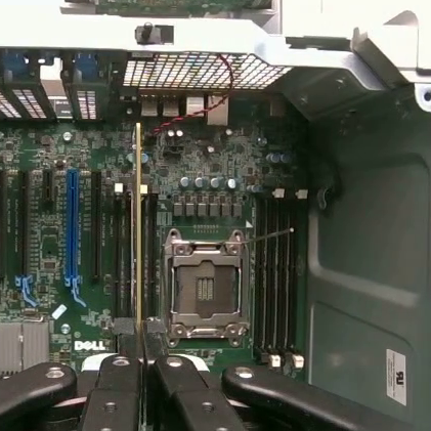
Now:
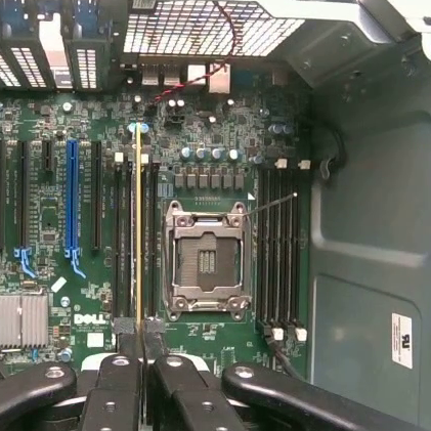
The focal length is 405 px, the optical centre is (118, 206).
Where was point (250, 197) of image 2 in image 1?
[248, 225]
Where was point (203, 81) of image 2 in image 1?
[201, 115]
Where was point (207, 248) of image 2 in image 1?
[205, 275]
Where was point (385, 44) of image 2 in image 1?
[379, 91]
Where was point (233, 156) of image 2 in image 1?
[232, 184]
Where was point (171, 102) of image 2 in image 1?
[170, 133]
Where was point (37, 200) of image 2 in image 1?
[38, 228]
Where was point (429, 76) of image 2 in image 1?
[422, 120]
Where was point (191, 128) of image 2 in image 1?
[190, 157]
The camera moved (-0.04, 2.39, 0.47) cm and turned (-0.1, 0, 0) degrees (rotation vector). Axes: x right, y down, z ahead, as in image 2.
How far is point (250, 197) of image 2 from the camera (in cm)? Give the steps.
In image 1: (248, 225)
Lens distortion: small
With the camera's turn undone = (248, 225) rotated by (0.1, 0, 0) degrees = (248, 224)
Parallax in y = 224 - 197 = 27 px
Pixels from centre = 224 - 206 = 18 px
Depth = (focal length × move down - pixels from centre × move ahead) / parallax = (405 × 2.39 - 18 × 0.47) / 27 = (967.95 - 8.46) / 27 = 959.49 / 27 = 35.5 cm
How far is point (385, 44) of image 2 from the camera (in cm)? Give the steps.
In image 1: (379, 91)
Lens distortion: small
With the camera's turn undone = (379, 91) rotated by (0.1, 0, 0) degrees = (379, 90)
Parallax in y = 90 - 44 = 46 px
Pixels from centre = 90 - 206 = -116 px
Depth = (focal length × move down - pixels from centre × move ahead) / parallax = (405 × 2.39 - (-116) × 0.47) / 46 = (967.95 - (-54.52)) / 46 = 1022.47 / 46 = 22.2 cm
